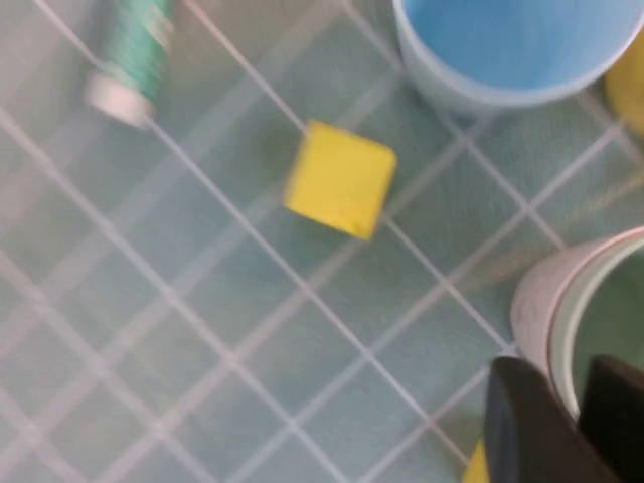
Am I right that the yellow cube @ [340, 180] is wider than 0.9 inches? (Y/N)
Y.
